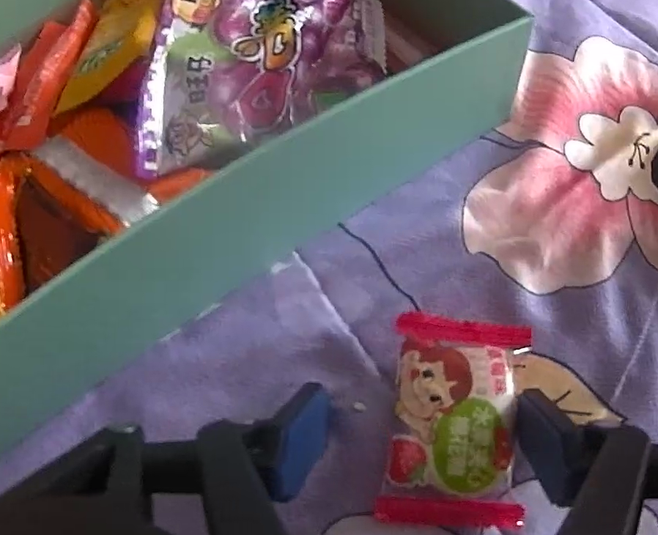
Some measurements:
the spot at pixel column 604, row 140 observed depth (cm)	21.8
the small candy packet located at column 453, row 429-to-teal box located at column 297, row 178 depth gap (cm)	3.3
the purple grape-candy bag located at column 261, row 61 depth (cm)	19.6
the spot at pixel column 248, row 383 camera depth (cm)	17.8
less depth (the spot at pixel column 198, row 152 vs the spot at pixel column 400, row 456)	spot at pixel column 400, row 456
